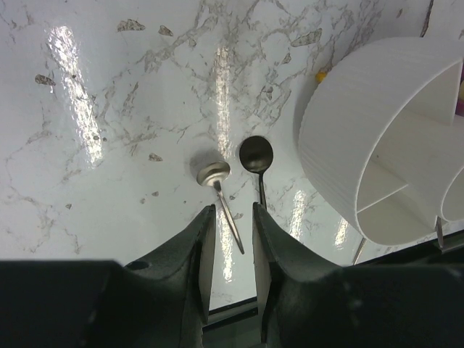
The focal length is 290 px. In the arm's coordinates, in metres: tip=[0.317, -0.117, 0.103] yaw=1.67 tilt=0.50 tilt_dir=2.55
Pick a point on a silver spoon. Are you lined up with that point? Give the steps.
Silver spoon: at (214, 173)
Going straight down, the gripper lands at: (194, 145)
Gap right in the image ≈ 0.013 m
Gap up in the image ≈ -0.023 m
Image right, in the arm's axes = (cos(yaw), sin(yaw)) = (cos(1.67), sin(1.67)) = (-0.099, 0.995)
Image up, in the arm's axes = (-sin(yaw), cos(yaw)) = (-0.995, -0.099)
Move = gap right × image right + gap up × image up = 0.013 × (-0.099, 0.995) + (-0.023) × (-0.995, -0.099) = (0.022, 0.015) m
New position = tip + move = (0.317, -0.117) + (0.022, 0.015) = (0.339, -0.102) m
Distance to move = √(0.022² + 0.015²) = 0.027 m
Lined up (within 0.02 m)? 0.027 ≥ 0.02, so no
